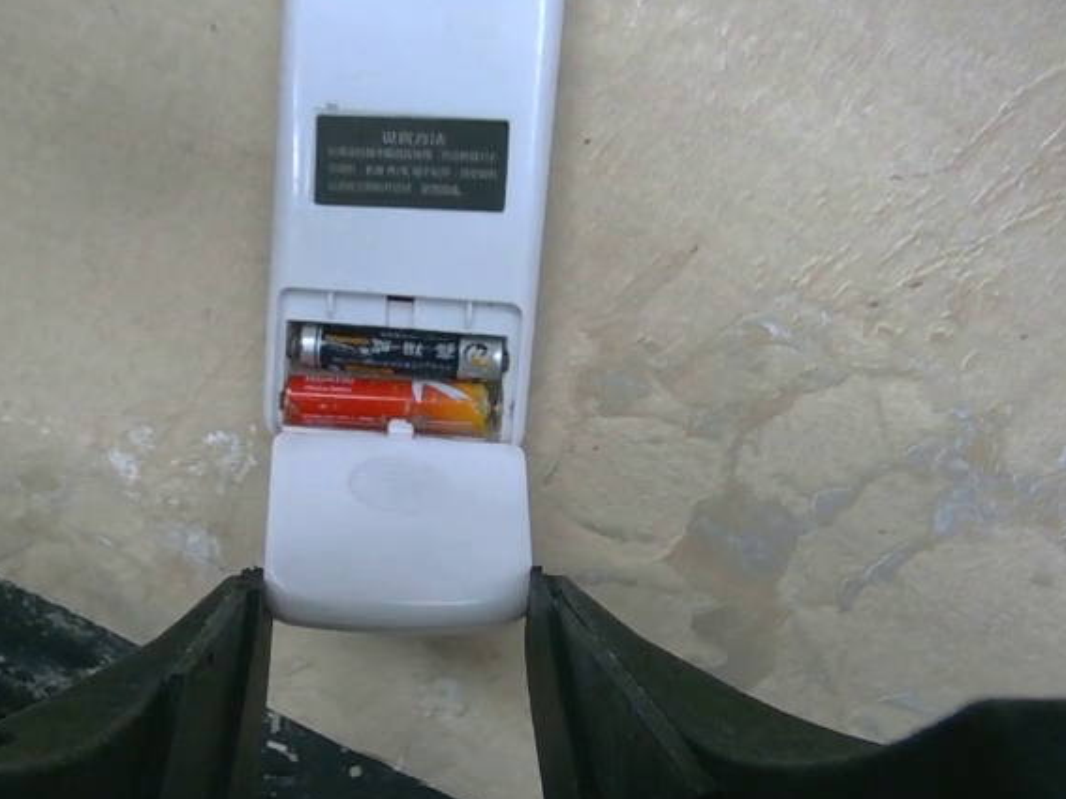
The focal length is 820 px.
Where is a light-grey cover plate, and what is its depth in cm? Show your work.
Pixel: (399, 525)
Opposite edges: (268, 525), (531, 542)
Size in the image = sqrt((531 - 268)**2 + (542 - 525)**2) = 264 px
True size ~ 4.8 cm
Depth = focal length * true size / size in the image = 820 * 4.8 / 264 = 14.9 cm
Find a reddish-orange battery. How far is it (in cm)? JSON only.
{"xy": [386, 403], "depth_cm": 16.7}
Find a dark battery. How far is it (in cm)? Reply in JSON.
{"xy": [397, 348], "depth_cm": 16.6}
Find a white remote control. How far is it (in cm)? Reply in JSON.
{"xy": [420, 93], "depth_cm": 15.5}
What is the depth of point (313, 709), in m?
0.195
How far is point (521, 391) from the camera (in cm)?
16.6
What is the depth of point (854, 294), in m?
0.172
